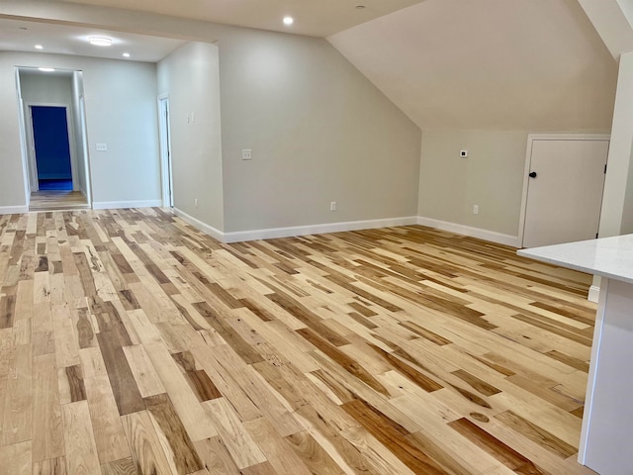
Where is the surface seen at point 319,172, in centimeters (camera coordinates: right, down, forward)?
(5, -88, 627)

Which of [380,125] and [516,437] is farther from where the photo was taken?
[380,125]

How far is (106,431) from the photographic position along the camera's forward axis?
205 centimetres

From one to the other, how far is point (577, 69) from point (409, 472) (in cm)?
391

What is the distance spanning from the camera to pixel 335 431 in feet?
6.83

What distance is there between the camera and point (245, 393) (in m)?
2.39

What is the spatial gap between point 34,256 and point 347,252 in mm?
3417

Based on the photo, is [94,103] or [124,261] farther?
[94,103]

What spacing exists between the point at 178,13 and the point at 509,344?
4437mm

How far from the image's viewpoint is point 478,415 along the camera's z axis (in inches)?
87.5

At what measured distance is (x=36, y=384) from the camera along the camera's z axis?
244 centimetres

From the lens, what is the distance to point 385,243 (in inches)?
231

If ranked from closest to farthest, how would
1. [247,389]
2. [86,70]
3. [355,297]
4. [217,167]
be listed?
[247,389] < [355,297] < [217,167] < [86,70]

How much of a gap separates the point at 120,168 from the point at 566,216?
23.6 ft

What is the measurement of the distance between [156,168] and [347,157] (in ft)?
13.6

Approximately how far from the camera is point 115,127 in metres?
8.23

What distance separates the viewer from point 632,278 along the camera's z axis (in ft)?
4.88

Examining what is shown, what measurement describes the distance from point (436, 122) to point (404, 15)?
203 centimetres

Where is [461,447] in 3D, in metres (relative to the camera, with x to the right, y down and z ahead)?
(0.62, 0.90, 1.98)

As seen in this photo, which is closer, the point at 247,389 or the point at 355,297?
the point at 247,389

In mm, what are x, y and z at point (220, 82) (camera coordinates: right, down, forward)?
(-1128, -1811, 5422)

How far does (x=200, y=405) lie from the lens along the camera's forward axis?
2270 millimetres

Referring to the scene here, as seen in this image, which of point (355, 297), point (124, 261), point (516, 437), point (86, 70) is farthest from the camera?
point (86, 70)
